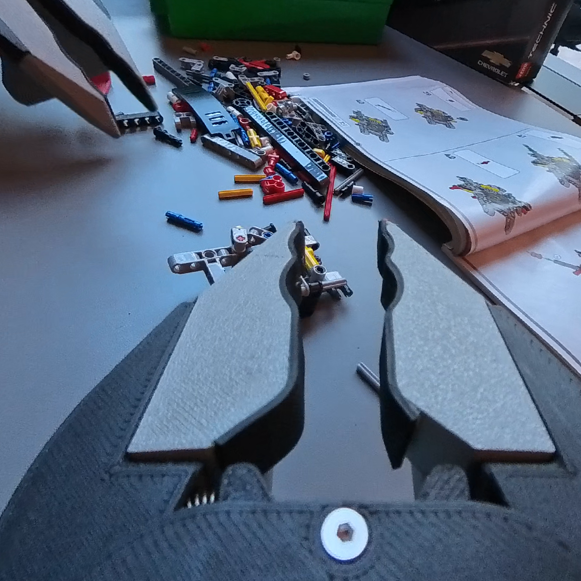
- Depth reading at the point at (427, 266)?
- 10.4 cm.
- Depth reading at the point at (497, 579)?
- 4.5 cm.
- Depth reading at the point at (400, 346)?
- 8.2 cm.
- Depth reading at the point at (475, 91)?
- 43.5 cm.
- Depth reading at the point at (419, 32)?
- 53.2 cm.
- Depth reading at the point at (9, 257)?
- 23.6 cm.
